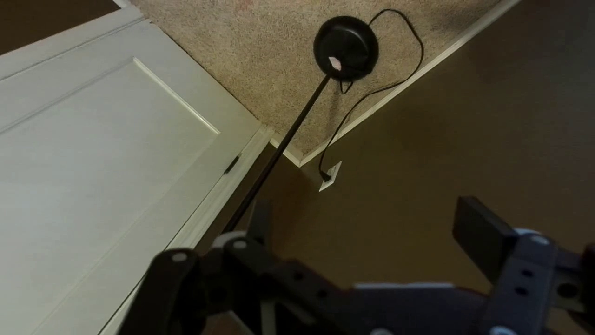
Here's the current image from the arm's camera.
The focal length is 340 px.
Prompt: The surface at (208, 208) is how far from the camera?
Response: Its depth is about 108.9 cm.

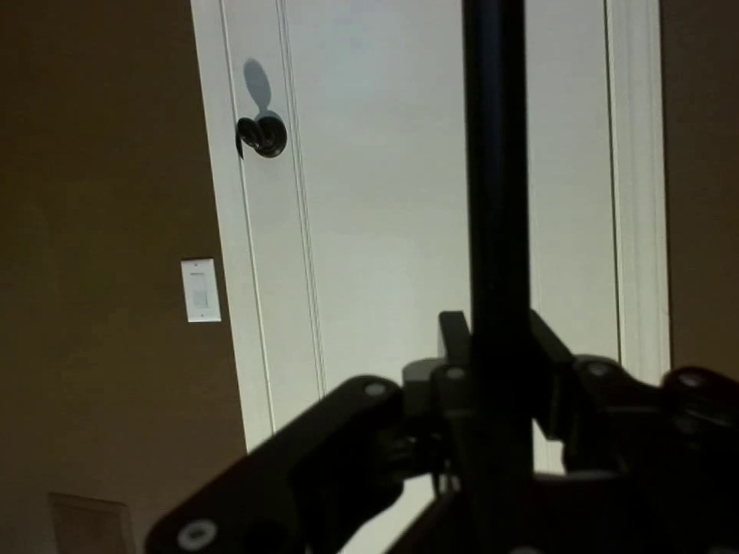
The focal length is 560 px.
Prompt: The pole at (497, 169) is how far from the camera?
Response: Its depth is about 12.4 cm.

